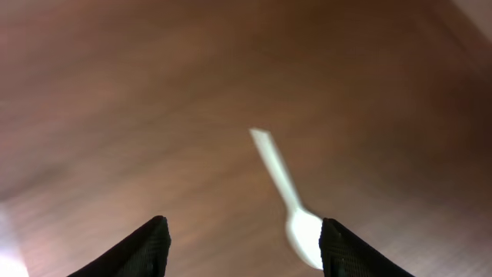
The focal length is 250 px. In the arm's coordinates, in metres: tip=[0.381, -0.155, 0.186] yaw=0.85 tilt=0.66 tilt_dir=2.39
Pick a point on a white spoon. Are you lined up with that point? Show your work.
White spoon: pixel (303, 226)
Spot straight below the gripper: (241, 208)
Error right in the image ≈ 0.069 m
Error up in the image ≈ -0.019 m
Image right, in the arm's axes = (cos(yaw), sin(yaw)) = (cos(0.85), sin(0.85)) = (0.660, 0.751)
Image up, in the arm's axes = (-sin(yaw), cos(yaw)) = (-0.751, 0.660)
Move = error right * image right + error up * image up = 0.069 * (0.660, 0.751) + (-0.019) * (-0.751, 0.660) = (0.060, 0.039) m
New position = tip + move = (0.381, -0.155) + (0.060, 0.039) = (0.441, -0.116) m
Length of the move = sqrt(0.060^2 + 0.039^2) = 0.072 m
Lined up (within 0.02 m)? 0.072 >= 0.02, so no
